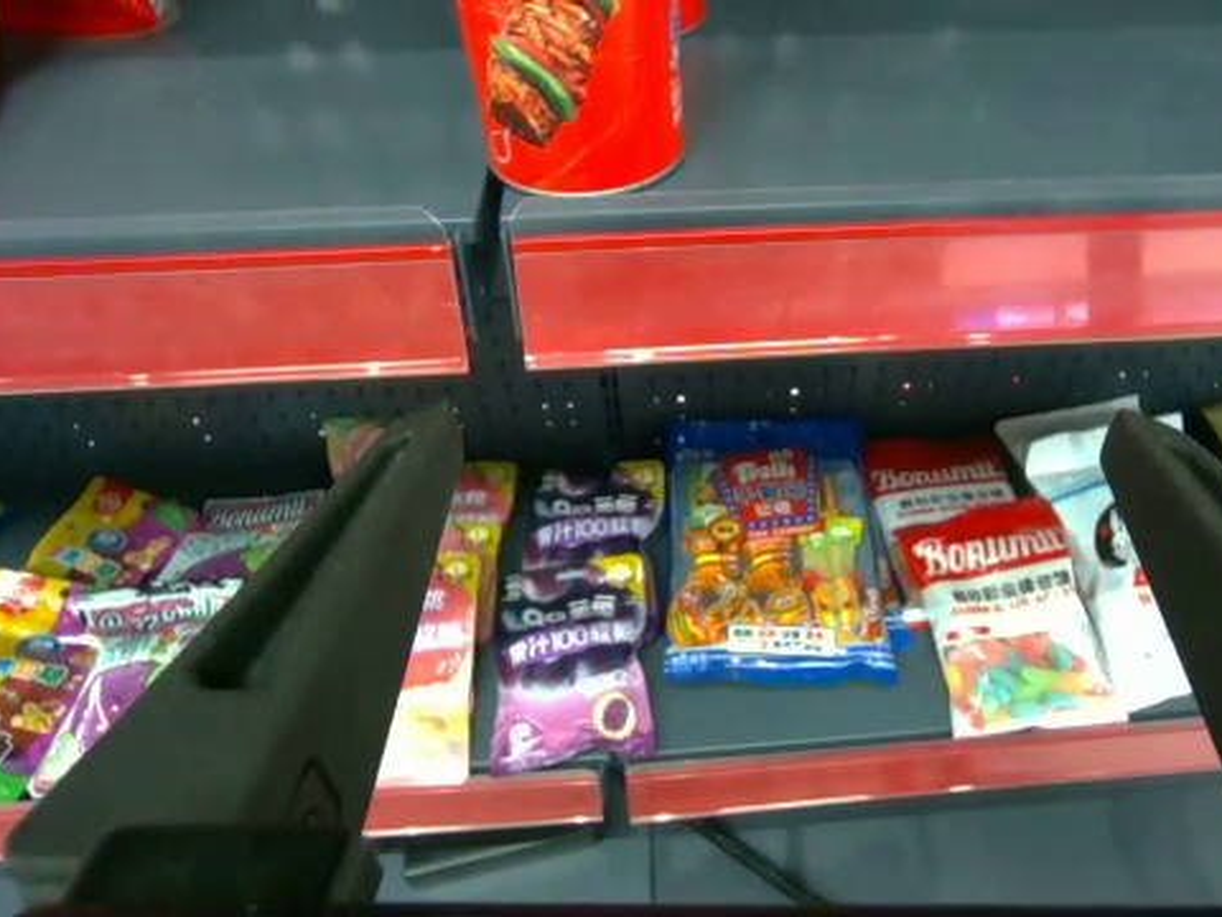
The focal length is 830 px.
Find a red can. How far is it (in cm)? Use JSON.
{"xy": [576, 59], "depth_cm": 22.5}
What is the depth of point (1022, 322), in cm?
26.0
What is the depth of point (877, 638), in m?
0.580
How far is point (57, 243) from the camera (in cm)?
24.0
